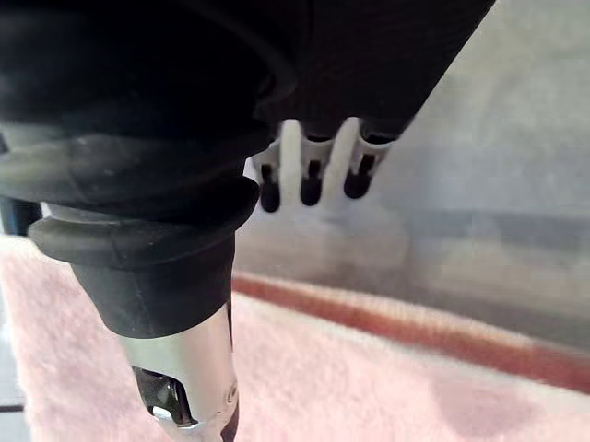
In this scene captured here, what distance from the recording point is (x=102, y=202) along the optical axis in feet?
0.152

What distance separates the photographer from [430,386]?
0.141 meters

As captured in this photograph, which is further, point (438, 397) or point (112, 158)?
point (438, 397)

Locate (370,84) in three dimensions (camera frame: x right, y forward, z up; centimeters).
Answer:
(2.3, 7.8, 4.1)

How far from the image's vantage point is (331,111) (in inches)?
3.40

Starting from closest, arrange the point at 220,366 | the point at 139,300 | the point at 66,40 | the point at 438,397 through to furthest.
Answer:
the point at 66,40, the point at 139,300, the point at 220,366, the point at 438,397

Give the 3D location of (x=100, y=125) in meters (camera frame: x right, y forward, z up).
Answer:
(-0.028, 0.041, 0.016)

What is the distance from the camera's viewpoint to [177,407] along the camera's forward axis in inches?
2.93

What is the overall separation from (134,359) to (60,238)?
0.116 ft

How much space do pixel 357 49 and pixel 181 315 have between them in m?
0.072

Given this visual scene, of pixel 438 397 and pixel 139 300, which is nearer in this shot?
pixel 139 300

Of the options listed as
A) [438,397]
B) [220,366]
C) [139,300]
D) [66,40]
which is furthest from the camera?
[438,397]

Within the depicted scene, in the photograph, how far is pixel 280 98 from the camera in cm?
7.0

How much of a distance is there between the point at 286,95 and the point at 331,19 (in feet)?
0.061

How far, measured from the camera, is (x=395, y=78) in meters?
0.076

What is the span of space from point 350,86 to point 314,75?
0.014m

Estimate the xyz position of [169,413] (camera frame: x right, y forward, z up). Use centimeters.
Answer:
(-3.2, 7.5, -4.9)

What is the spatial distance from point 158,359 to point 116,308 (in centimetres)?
1.7

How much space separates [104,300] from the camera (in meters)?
0.059

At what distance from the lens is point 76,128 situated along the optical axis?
41 mm

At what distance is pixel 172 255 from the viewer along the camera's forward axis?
0.053 m

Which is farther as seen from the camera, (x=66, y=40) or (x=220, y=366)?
(x=220, y=366)
